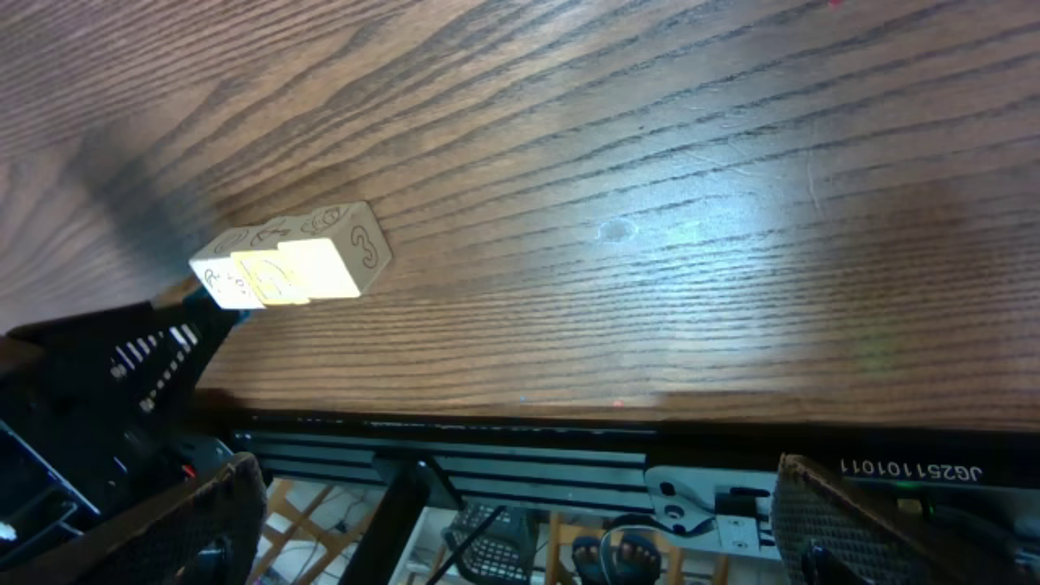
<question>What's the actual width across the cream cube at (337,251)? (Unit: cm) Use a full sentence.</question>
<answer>Edge to edge, the cream cube at (337,251) spans 3.9 cm.</answer>
